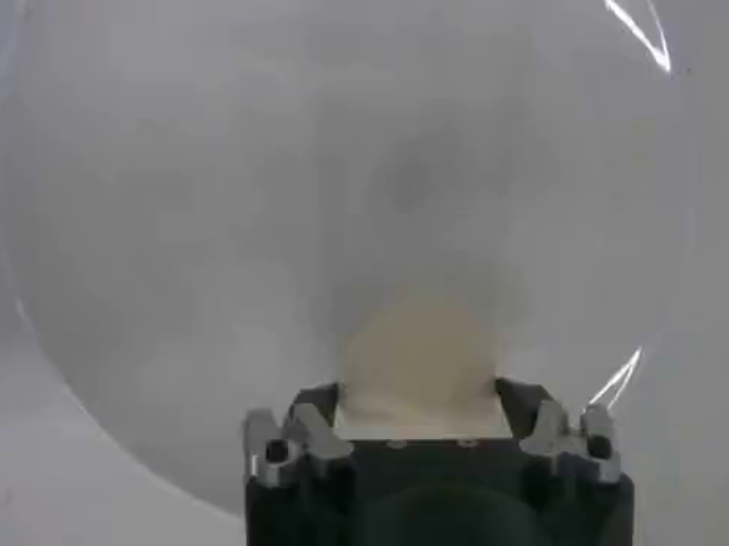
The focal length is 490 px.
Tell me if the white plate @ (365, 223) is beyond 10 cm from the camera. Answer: Yes
